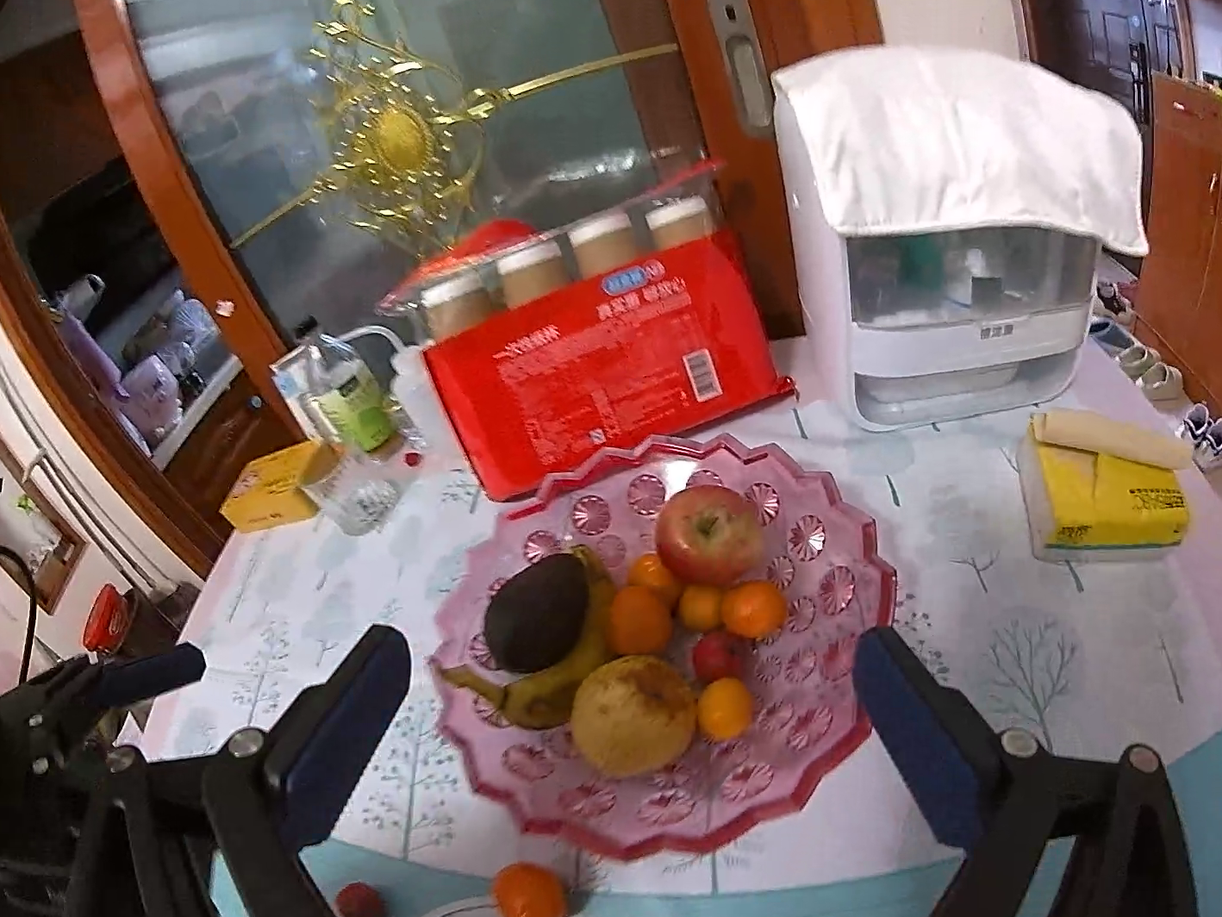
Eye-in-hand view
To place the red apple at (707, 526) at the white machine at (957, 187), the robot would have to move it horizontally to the right in the image.
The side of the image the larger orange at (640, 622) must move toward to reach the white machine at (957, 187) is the right.
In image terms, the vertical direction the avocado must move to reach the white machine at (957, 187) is up.
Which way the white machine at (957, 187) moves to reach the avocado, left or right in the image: left.
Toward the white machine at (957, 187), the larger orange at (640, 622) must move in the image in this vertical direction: up.
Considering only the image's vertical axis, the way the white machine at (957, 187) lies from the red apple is up.
